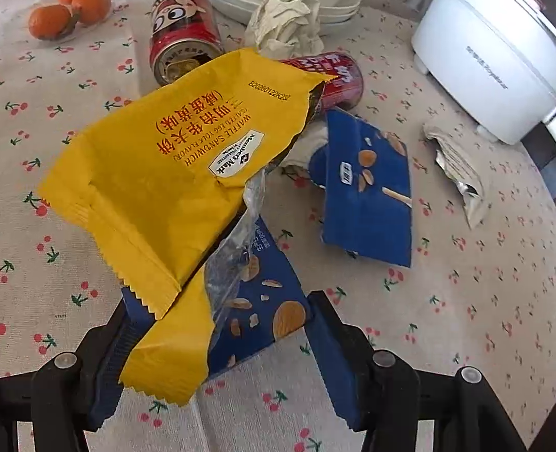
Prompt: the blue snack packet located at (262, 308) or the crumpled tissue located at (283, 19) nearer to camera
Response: The blue snack packet.

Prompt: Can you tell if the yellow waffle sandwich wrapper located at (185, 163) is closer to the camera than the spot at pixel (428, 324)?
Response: Yes.

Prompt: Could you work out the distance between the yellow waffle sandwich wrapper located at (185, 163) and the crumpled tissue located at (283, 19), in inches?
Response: 6.5in.

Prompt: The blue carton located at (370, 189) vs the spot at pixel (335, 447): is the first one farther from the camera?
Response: Yes.

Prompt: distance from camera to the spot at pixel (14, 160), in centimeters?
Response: 13.6cm.

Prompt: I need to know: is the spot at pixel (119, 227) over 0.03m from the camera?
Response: Yes.

